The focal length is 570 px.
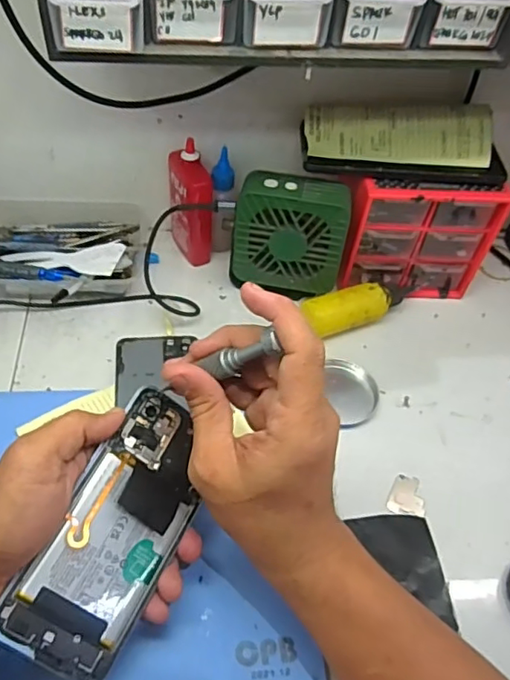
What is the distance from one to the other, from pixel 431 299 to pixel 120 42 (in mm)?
370

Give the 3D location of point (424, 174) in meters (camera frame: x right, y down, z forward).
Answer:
(0.139, -0.137, 0.478)

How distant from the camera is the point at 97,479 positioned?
0.331 meters

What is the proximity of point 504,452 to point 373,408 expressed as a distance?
0.107m

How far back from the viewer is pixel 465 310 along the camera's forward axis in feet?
1.846

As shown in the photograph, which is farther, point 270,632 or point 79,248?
point 79,248

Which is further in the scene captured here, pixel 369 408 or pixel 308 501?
pixel 369 408

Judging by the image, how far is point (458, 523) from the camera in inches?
16.66

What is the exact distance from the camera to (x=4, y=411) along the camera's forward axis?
1.430 ft

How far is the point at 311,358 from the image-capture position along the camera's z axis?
0.280 metres

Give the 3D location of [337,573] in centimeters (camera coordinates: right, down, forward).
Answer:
(4.3, 12.3, 30.1)

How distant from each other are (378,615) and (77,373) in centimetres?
30.0

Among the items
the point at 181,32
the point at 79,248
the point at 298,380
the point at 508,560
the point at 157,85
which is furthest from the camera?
the point at 79,248

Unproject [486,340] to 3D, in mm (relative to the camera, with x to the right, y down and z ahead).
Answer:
(216, 1, 543)

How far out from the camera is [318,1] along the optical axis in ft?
1.096

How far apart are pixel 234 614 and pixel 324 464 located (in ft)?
0.450

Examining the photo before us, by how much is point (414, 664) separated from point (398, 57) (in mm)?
349

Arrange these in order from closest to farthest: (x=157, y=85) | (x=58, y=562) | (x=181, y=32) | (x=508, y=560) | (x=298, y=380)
(x=298, y=380) < (x=58, y=562) < (x=181, y=32) < (x=508, y=560) < (x=157, y=85)

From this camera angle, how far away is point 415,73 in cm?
49.3

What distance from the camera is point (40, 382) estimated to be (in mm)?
462

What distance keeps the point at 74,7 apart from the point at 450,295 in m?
0.415

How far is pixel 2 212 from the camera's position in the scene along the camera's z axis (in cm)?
54.1
